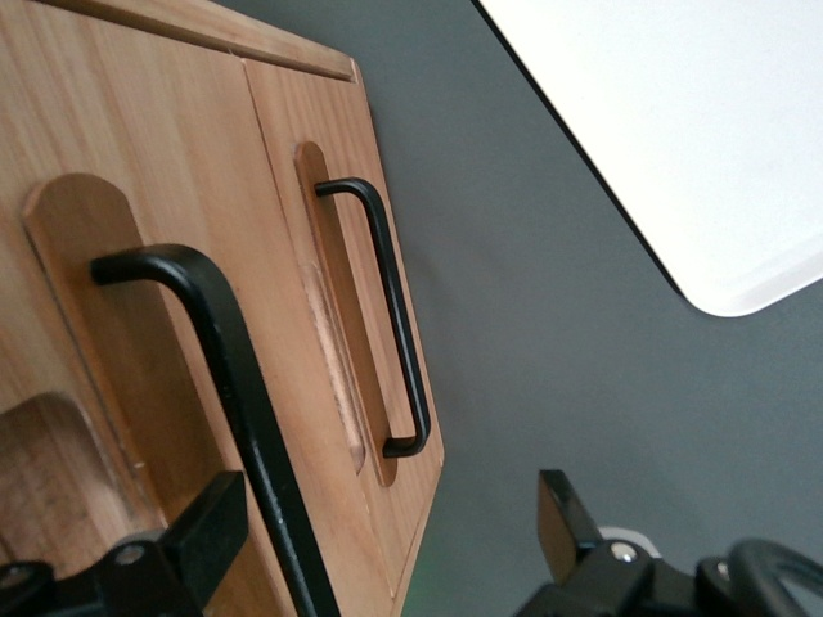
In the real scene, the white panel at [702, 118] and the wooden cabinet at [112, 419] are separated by 35.6 cm, point to point.
